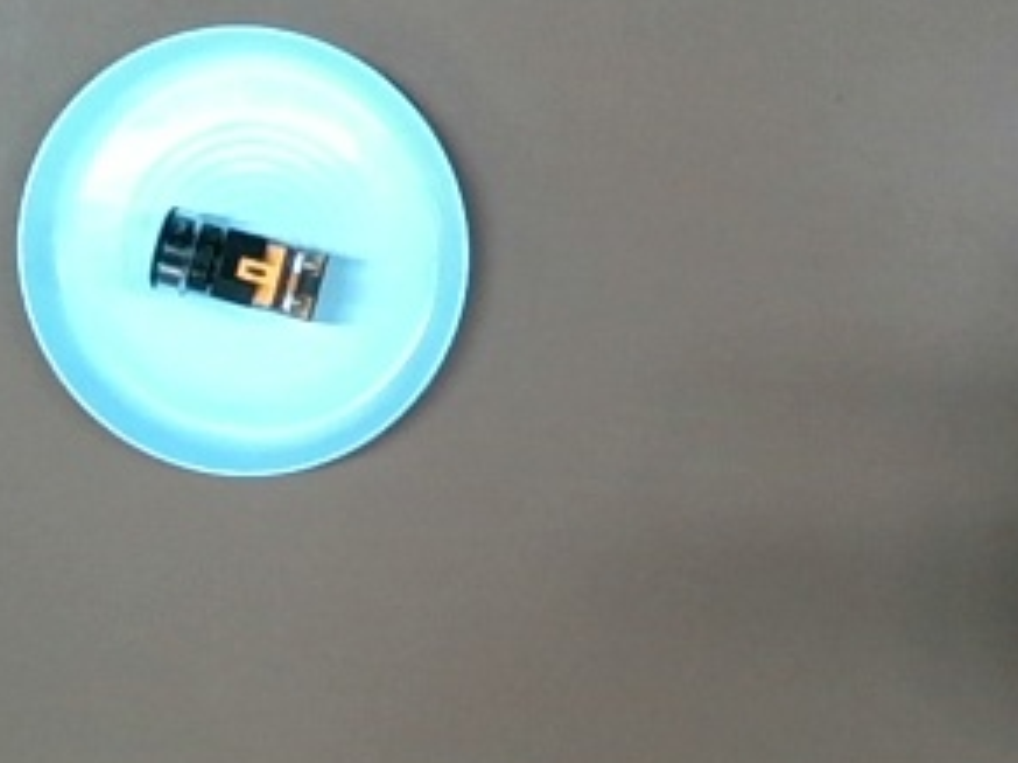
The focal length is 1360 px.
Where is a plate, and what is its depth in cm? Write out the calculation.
Position in the image: (152, 393)
Edges: (19, 250), (470, 250)
Size in the image = 470 − 19 = 451 px
Real size ≈ 18.7 cm
Distance from the camera = focal length × real size ÷ size in the image = 1360 × 18.7 ÷ 451 = 56.4 cm
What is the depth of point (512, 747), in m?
0.604
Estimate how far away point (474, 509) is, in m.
0.592
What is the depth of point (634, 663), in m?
0.602
